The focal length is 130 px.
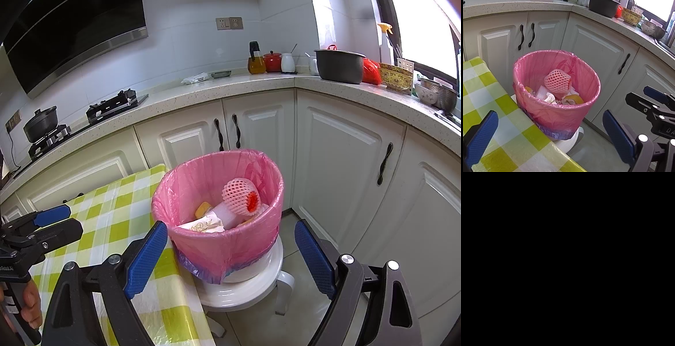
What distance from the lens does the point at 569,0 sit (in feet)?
2.741

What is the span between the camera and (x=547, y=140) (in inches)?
10.45

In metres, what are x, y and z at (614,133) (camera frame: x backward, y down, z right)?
(-0.087, 0.035, 0.034)

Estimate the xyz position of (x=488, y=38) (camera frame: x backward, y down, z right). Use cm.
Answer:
(-39.5, -18.0, -30.0)

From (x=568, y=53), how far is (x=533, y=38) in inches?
10.06

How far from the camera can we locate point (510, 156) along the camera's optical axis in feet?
0.689

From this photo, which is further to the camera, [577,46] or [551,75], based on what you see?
[577,46]

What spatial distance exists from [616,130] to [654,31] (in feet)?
2.962

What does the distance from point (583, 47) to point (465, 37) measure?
2.026ft

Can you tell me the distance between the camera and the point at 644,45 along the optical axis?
50.7 centimetres

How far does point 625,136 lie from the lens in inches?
2.97

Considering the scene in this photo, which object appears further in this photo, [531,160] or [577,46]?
[577,46]

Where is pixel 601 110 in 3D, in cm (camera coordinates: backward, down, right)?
(-86.2, 16.9, 22.4)

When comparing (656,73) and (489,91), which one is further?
(656,73)

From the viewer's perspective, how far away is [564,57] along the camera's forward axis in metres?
0.426

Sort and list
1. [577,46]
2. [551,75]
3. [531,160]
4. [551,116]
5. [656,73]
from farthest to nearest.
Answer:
[577,46], [656,73], [551,75], [551,116], [531,160]

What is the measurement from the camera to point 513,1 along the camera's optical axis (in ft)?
1.181

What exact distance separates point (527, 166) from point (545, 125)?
0.358 feet

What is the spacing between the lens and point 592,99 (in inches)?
11.54

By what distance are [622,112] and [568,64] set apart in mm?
534

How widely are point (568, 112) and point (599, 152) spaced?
32.34 inches

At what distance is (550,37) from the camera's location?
27.79 inches

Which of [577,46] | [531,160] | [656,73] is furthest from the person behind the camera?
[577,46]
